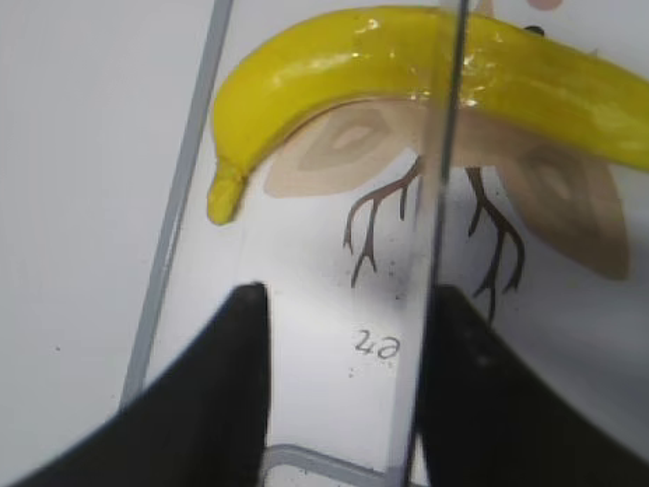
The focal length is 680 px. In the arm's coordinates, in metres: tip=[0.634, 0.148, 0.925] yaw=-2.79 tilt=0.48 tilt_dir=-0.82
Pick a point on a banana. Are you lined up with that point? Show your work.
Banana: pixel (346, 56)
Where the gripper would land: (415, 271)
Error right in the picture ≈ -0.022 m
Error up in the picture ≈ 0.078 m
Picture right, in the arm's axes = (cos(yaw), sin(yaw)) = (cos(-2.79), sin(-2.79)) = (-0.939, -0.344)
Picture up, in the arm's axes = (-sin(yaw), cos(yaw)) = (0.344, -0.939)
Move = error right × picture right + error up × picture up = -0.022 × (-0.939, -0.344) + 0.078 × (0.344, -0.939) = (0.047, -0.066) m
Goal = tip + move = (0.634, 0.148) + (0.047, -0.066) = (0.681, 0.082) m
Length of the move = √(0.047² + (-0.066)²) = 0.081 m
Lined up (within 0.02 m)? 0.081 ≥ 0.02, so no
